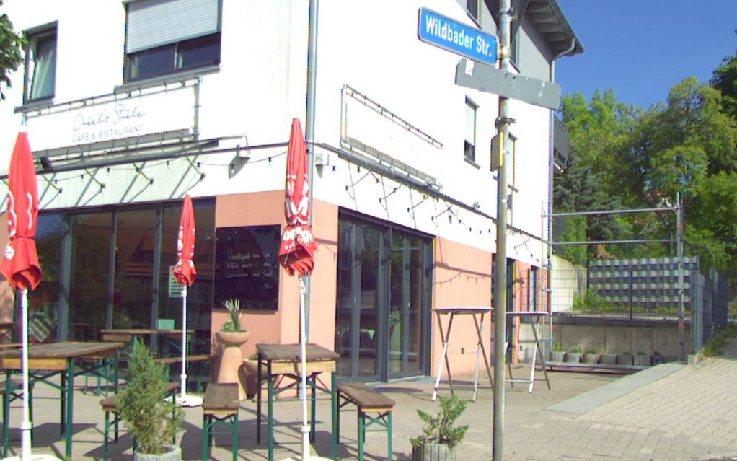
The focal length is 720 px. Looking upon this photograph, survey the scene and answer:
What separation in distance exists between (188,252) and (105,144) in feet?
11.0

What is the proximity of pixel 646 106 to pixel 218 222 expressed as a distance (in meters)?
23.9

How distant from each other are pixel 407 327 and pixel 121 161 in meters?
5.54

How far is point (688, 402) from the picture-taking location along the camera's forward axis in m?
7.65

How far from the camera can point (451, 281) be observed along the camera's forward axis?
1357 cm

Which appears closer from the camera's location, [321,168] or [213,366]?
[213,366]

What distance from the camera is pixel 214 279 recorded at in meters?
8.92

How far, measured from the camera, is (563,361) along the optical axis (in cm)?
1496

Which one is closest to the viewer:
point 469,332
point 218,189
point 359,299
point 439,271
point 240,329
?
point 240,329

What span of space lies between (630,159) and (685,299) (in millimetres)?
14701

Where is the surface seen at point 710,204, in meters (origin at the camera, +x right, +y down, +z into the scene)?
(11.77, -0.82, 25.86)

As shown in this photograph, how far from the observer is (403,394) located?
9.21 m

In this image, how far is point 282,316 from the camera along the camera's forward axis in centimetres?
856

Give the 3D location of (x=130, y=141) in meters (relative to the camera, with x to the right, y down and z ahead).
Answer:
(-3.38, -1.22, 10.02)

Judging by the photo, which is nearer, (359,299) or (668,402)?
(668,402)

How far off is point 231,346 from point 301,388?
106 cm

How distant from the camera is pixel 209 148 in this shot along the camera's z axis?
9.33 metres

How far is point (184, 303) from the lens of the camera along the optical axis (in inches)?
305

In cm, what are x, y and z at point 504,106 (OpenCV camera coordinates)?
(78, -69, 431)

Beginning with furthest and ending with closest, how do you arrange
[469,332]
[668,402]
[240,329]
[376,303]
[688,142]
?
[688,142]
[469,332]
[376,303]
[240,329]
[668,402]

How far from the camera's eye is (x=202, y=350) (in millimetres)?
9685

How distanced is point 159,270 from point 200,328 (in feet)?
3.19

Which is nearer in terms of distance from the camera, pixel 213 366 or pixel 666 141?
pixel 213 366
